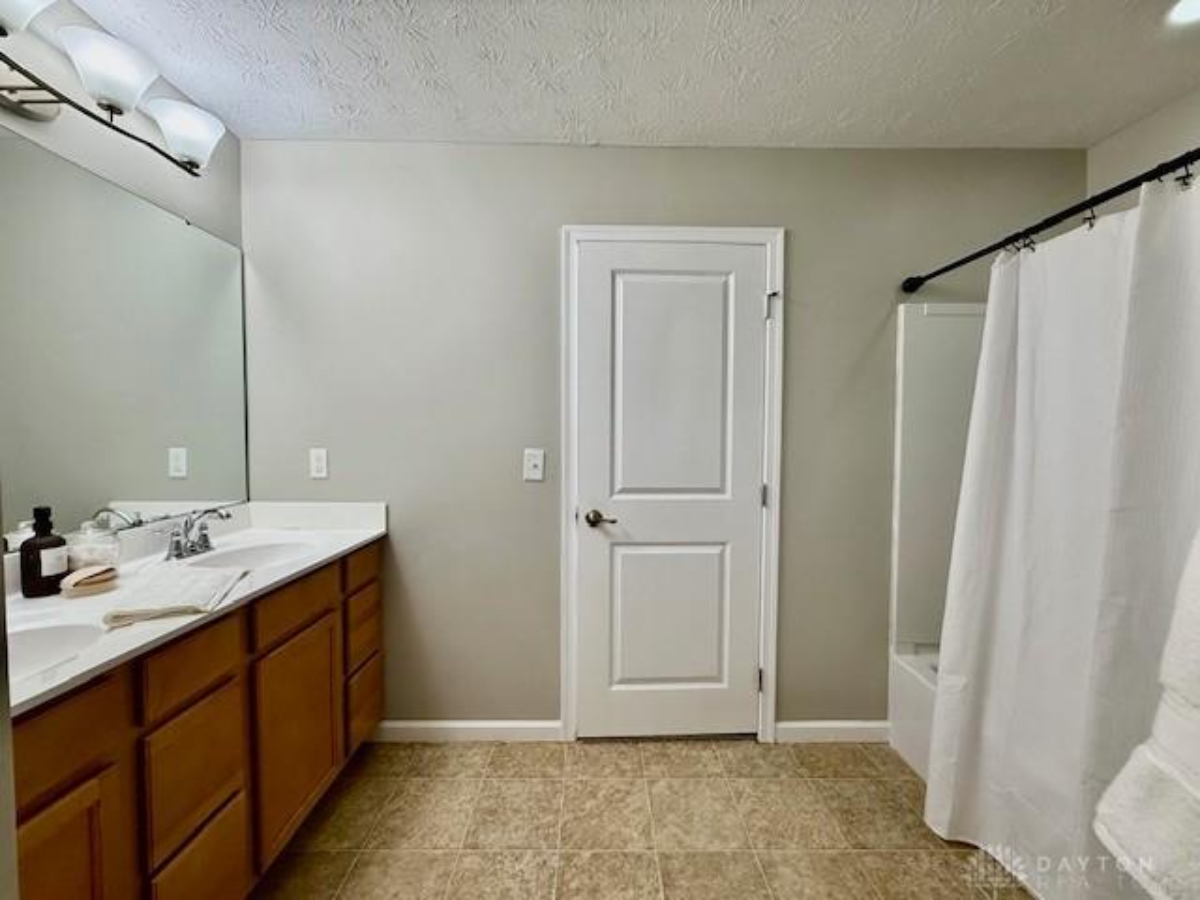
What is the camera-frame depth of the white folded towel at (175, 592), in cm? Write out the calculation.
Edges: (103, 621), (248, 571)
Physical span across the line of sight ≈ 36.6 cm
Span in pixels = √((248 - 103)² + (621 - 571)²) = 153 px
Focal length ≈ 540 px
Distance = focal length × physical span / span in pixels = 540 × 36.6 / 153 = 129.2 cm
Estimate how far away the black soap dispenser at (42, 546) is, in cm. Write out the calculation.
Edges: (42, 505), (46, 596)
Physical span across the line of sight ≈ 22.5 cm
Span in pixels = √((46 - 42)² + (596 - 505)²) = 91 px
Distance = focal length × physical span / span in pixels = 540 × 22.5 / 91 = 133.5 cm
